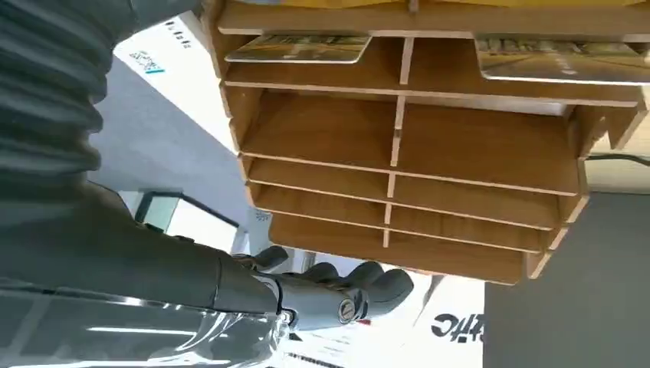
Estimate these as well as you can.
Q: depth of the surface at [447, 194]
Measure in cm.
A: ~21.7 cm
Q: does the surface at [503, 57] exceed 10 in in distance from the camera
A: No
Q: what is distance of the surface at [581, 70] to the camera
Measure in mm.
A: ~113 mm
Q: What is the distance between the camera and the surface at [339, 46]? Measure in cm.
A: ~14.0 cm
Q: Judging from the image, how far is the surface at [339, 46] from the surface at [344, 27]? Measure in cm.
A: ~1.9 cm
